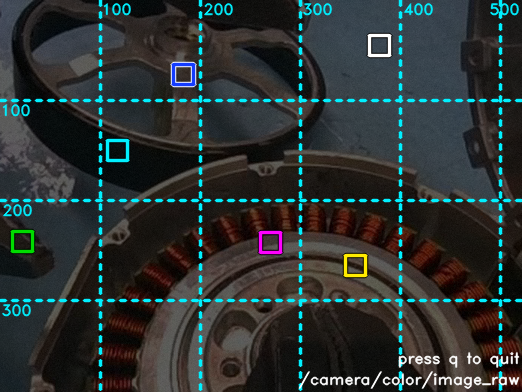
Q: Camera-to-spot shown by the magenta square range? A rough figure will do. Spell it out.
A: Twelve centimetres.
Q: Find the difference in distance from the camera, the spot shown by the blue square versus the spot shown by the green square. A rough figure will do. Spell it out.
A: Eight centimetres.
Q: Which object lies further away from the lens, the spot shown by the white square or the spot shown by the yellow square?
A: The spot shown by the white square.
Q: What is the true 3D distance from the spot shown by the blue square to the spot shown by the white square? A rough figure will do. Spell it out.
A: Nine centimetres.
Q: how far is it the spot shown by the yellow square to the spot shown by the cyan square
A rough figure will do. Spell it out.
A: Six centimetres.
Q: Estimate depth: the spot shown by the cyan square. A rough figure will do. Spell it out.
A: Fourteen centimetres.
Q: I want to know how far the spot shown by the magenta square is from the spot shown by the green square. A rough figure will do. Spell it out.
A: Five centimetres.
